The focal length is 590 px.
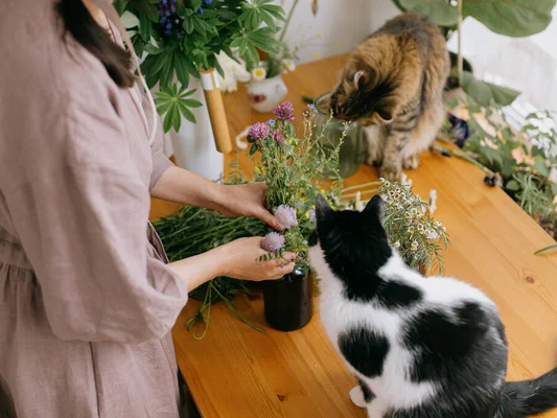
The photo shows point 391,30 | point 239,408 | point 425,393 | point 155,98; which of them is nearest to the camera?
point 425,393

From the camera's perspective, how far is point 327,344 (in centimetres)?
113

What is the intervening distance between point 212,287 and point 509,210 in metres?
0.70

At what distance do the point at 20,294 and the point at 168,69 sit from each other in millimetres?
545

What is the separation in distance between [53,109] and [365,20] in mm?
1402

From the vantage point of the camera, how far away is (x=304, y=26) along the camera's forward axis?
182 centimetres

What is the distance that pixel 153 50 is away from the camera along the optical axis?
3.91ft

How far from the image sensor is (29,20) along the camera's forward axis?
67cm

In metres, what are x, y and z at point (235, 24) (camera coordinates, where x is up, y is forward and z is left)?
(0.38, 1.23, 0.09)

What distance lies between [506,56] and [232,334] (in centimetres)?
116

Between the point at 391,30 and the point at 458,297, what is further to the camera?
the point at 391,30

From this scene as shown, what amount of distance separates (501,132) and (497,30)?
287 millimetres

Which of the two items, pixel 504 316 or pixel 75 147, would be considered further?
pixel 504 316

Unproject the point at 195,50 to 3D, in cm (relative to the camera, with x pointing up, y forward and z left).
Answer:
(31, 117, 16)

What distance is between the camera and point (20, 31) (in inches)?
26.4

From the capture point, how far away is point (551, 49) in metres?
1.58

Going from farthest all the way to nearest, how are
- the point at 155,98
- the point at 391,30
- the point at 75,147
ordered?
the point at 391,30 > the point at 155,98 > the point at 75,147

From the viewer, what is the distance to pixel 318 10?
179 centimetres

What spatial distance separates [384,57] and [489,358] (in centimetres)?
85

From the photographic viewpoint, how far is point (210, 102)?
4.22 ft

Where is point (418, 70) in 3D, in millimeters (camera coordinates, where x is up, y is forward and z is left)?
(342, 1449, -346)

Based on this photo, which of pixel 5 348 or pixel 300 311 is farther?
pixel 300 311

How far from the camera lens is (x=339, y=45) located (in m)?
1.90
